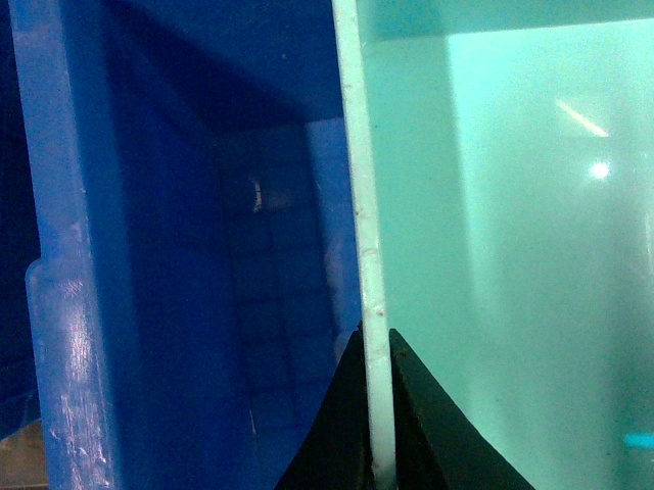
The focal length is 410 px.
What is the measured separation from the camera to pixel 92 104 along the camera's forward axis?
140 mm

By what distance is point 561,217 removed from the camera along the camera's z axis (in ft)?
0.55

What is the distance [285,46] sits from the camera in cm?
19.9

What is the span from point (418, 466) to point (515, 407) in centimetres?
11.2

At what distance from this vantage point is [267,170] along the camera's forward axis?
29.6 cm

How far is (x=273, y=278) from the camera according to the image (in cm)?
29.2

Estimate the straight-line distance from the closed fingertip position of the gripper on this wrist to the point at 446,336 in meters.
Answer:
0.07

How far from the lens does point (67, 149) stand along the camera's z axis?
12.8 centimetres

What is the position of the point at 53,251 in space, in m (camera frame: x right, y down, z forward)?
(-0.088, -0.001, 0.129)

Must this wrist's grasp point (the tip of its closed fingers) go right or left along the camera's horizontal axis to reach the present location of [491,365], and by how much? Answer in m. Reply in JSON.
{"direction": "right", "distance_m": 0.054}

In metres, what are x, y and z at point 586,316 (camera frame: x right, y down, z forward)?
(0.102, 0.026, 0.168)

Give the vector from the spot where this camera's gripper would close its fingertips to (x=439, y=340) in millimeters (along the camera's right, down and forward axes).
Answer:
(33, 12, 65)

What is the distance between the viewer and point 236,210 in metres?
0.29

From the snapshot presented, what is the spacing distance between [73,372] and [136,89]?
0.388 feet

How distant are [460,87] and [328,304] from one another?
6.77 inches

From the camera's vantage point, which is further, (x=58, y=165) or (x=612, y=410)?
(x=612, y=410)

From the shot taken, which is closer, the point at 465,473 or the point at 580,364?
the point at 465,473

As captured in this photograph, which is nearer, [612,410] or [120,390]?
[120,390]

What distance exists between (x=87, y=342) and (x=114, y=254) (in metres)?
0.03

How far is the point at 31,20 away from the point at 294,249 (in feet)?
0.62

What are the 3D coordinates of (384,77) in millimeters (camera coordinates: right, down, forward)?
(20, -71, 165)

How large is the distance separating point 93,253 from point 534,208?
162mm

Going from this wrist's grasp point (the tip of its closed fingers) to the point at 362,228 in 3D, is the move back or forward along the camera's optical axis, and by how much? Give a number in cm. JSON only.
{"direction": "back", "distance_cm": 2.2}

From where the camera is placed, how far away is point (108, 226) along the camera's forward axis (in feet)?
0.46

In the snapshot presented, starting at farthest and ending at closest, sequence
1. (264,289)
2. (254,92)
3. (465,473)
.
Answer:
(264,289), (254,92), (465,473)

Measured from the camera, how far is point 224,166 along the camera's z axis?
295 mm

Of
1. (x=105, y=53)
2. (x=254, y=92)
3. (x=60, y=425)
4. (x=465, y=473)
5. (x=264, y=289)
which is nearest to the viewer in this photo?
(x=465, y=473)
